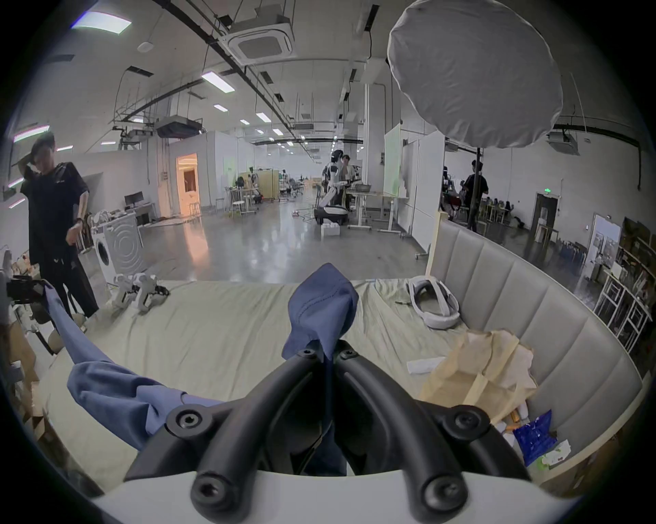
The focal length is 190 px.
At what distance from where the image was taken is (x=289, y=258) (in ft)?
8.501

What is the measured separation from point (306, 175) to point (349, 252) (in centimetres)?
497.0

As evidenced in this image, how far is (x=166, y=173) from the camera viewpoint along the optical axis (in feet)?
16.582

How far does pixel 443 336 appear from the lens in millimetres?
624

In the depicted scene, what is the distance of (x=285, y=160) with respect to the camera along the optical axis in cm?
640.6

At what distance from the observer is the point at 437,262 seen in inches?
35.19

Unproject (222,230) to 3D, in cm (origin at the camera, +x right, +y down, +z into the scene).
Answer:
(-232.7, -70.7, 387.5)

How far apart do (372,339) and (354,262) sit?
1849mm

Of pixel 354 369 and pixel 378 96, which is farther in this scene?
pixel 378 96

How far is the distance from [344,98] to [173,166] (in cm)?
658.3

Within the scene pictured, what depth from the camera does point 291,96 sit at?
521.6 cm

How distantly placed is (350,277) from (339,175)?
2.516 m

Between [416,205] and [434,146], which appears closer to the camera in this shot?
[434,146]

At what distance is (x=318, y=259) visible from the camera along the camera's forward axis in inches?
100.10

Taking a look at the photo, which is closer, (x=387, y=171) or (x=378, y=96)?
(x=387, y=171)

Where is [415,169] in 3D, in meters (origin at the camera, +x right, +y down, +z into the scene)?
(1.526, -1.636, 2.941)

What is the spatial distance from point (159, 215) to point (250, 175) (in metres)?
3.672

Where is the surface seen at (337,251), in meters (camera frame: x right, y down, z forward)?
(0.129, -0.165, 2.793)

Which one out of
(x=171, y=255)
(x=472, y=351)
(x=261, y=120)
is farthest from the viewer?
(x=261, y=120)

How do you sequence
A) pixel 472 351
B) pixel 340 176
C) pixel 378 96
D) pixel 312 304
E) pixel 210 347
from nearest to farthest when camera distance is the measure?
1. pixel 312 304
2. pixel 472 351
3. pixel 210 347
4. pixel 340 176
5. pixel 378 96

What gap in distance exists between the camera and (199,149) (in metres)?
5.136

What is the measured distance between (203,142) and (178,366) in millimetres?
7581

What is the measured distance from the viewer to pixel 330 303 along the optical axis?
4.70 inches
